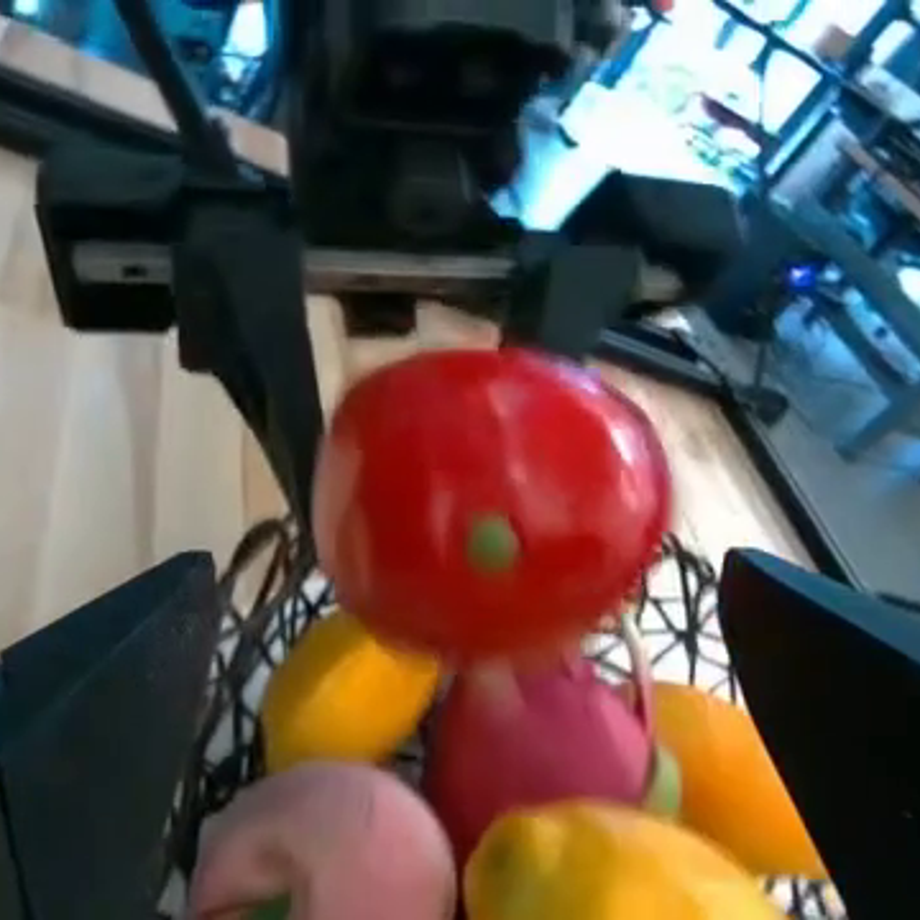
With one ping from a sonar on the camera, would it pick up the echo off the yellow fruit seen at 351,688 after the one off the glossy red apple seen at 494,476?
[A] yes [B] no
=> [A]
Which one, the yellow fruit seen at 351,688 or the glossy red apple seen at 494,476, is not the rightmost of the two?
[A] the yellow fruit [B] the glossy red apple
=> [A]
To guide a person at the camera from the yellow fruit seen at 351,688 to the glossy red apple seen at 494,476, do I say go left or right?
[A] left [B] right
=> [B]
